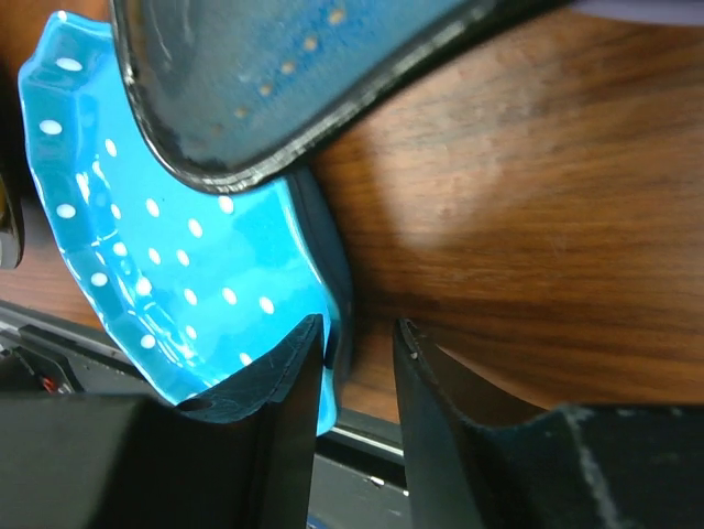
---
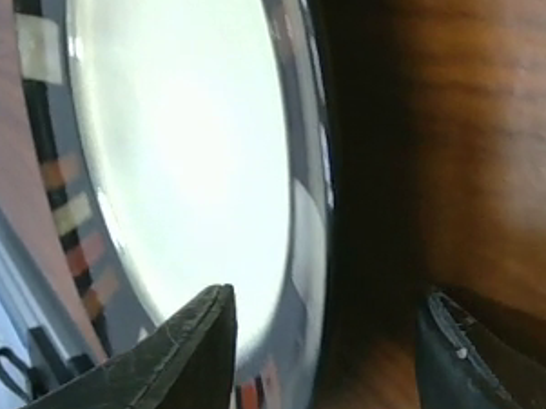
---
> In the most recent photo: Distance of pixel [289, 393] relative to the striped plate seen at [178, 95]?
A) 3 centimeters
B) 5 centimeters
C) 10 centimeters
C
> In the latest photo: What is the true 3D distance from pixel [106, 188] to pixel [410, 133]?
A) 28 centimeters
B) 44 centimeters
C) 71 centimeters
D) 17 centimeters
D
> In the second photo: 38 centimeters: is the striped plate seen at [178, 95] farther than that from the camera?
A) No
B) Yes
A
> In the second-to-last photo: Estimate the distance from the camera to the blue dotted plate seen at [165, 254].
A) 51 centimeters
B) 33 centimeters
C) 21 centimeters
C
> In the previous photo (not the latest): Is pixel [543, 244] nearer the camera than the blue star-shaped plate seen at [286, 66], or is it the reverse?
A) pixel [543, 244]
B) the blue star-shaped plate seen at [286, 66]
B
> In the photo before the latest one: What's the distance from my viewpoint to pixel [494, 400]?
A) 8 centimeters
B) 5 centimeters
A
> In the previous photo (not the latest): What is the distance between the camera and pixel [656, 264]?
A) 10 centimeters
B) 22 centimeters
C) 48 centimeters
A
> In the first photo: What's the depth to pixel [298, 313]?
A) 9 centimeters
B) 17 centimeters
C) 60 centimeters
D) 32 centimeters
B
